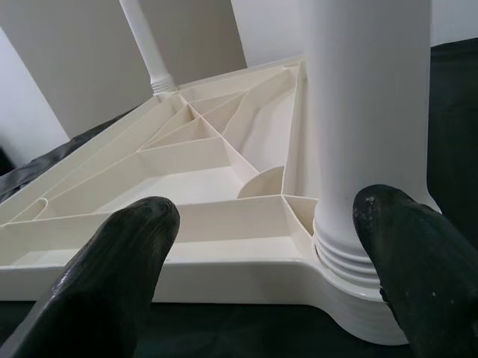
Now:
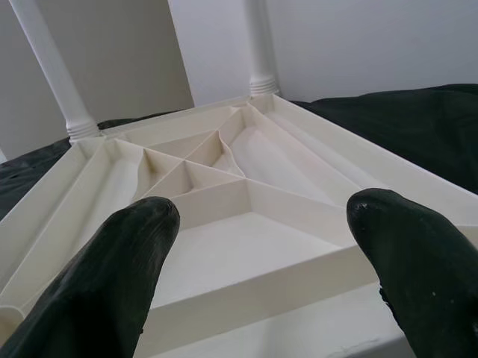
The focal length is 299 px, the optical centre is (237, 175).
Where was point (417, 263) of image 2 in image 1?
on the gripper
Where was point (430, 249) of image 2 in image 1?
on the gripper
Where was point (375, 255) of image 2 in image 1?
on the gripper
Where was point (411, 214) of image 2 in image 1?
on the gripper
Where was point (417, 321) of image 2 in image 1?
on the gripper
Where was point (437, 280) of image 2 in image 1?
on the gripper
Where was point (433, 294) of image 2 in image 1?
on the gripper
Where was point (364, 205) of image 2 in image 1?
on the gripper
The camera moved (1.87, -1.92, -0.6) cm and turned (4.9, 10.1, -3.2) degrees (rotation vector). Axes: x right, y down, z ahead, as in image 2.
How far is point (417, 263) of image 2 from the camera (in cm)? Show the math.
Match in image 1: it moves with the camera, so can't triangulate
Depth by eye ~ 6.7 cm
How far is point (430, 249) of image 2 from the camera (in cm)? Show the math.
Match in image 1: it moves with the camera, so can't triangulate
Depth by eye ~ 6.5 cm
